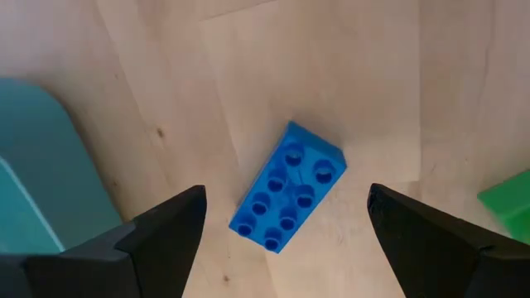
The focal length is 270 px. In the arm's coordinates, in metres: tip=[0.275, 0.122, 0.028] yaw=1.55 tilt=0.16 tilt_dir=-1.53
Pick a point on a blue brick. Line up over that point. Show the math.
Blue brick: at (288, 186)
Going straight down, the gripper lands at: (295, 171)
Offset right in the image ≈ -0.003 m
Offset up in the image ≈ -0.010 m
Image right, in the arm's axes = (cos(yaw), sin(yaw)) = (cos(1.55), sin(1.55)) = (0.021, 1.000)
Image up, in the arm's axes = (-sin(yaw), cos(yaw)) = (-1.000, 0.021)
Move = offset right · image right + offset up · image up = -0.003 · (0.021, 1.000) + (-0.010) · (-1.000, 0.021) = (0.010, -0.003) m
New position = tip + move = (0.275, 0.122) + (0.010, -0.003) = (0.285, 0.119) m
Distance to move = √(0.010² + (-0.003)²) = 0.010 m
Lined up before moving (within 0.02 m)? 0.010 < 0.02, so yes
